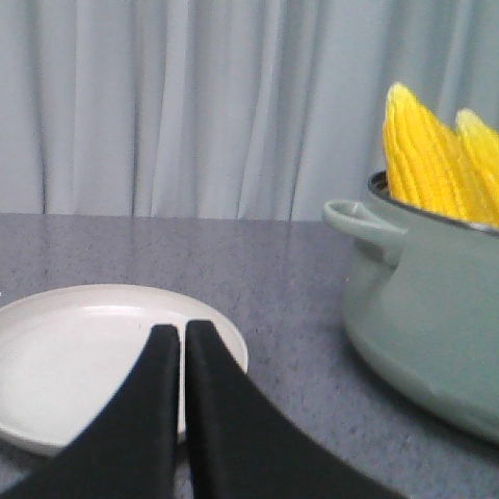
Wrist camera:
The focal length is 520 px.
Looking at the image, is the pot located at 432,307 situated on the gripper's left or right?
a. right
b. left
a.
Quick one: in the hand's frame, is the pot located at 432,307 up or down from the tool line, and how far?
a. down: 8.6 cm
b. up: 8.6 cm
a.
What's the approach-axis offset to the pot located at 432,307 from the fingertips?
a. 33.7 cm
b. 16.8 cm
b.
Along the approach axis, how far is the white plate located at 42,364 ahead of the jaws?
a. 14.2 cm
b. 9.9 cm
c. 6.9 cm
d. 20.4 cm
d.
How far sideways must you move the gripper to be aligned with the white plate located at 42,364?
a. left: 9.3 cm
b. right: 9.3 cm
a.
